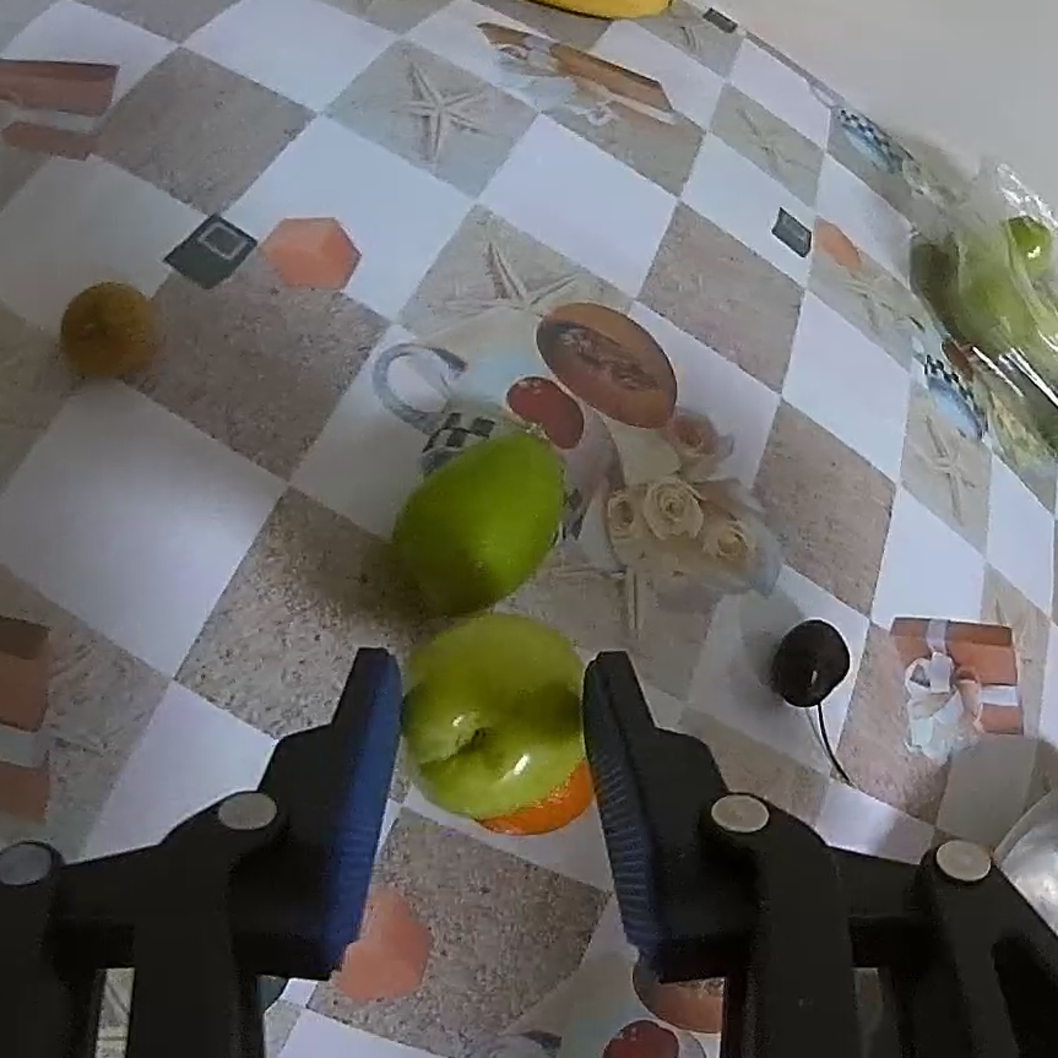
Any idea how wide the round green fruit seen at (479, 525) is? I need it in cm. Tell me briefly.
The real width of the round green fruit seen at (479, 525) is roughly 3.5 cm.
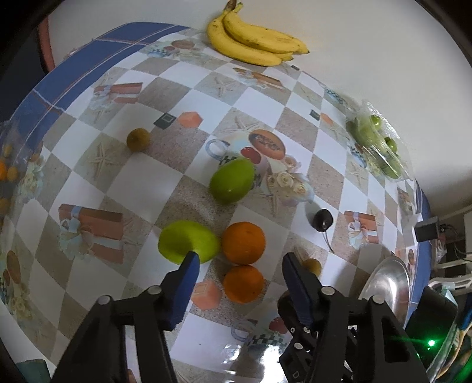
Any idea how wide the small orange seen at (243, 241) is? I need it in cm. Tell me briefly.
The real width of the small orange seen at (243, 241) is roughly 3.9 cm.
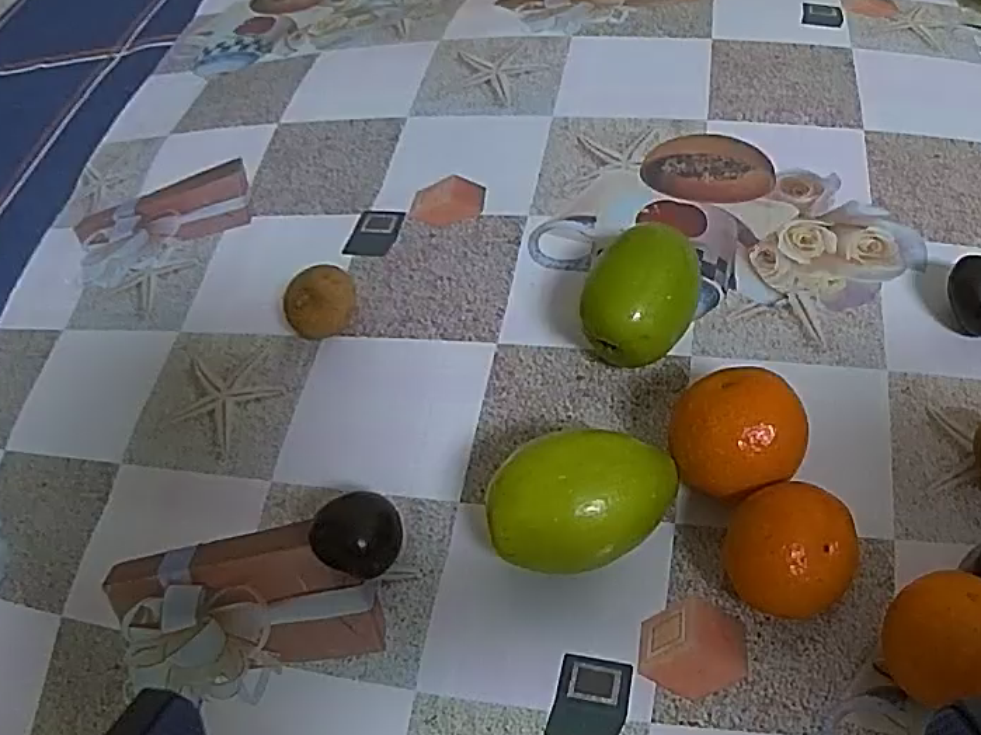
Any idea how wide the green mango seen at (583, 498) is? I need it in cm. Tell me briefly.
The real width of the green mango seen at (583, 498) is roughly 5.2 cm.
